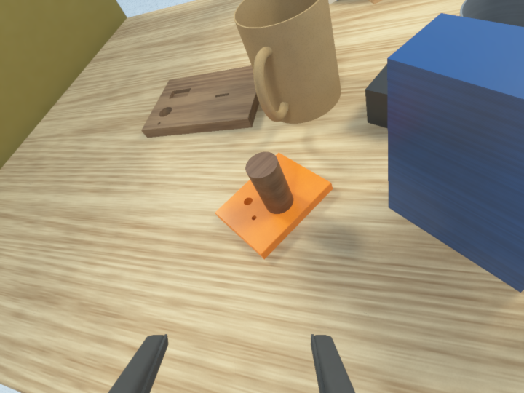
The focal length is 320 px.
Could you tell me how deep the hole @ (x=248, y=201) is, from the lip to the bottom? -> ~0.007 m
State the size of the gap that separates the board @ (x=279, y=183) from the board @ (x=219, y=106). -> ~0.070 m
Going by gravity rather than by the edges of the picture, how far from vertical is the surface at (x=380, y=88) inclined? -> ~89°
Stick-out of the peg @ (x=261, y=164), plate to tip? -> ~0.054 m
